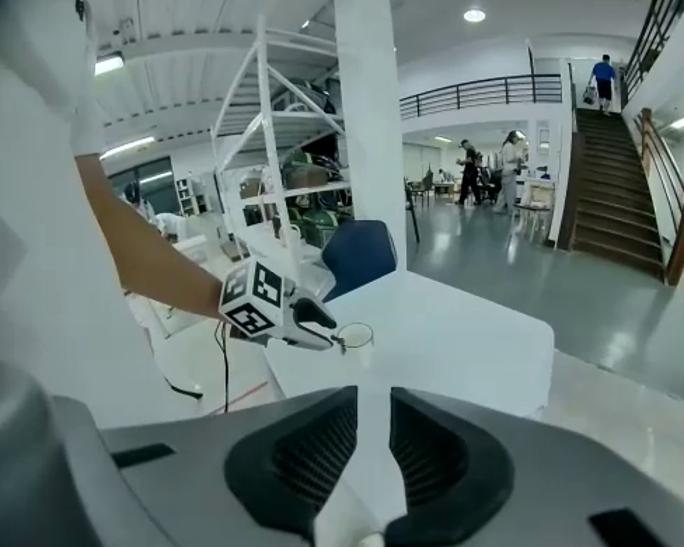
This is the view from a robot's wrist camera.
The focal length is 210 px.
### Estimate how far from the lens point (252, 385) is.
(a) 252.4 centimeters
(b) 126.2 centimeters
b

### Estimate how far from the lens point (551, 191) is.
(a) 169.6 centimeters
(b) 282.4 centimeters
a

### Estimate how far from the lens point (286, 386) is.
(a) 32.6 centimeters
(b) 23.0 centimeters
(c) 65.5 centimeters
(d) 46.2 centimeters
d

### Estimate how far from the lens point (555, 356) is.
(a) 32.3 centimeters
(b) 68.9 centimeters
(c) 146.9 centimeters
b

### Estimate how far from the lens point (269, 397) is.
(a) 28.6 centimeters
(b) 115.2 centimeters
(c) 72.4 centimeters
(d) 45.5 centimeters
b

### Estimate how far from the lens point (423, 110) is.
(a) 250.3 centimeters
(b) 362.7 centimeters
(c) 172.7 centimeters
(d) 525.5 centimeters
d

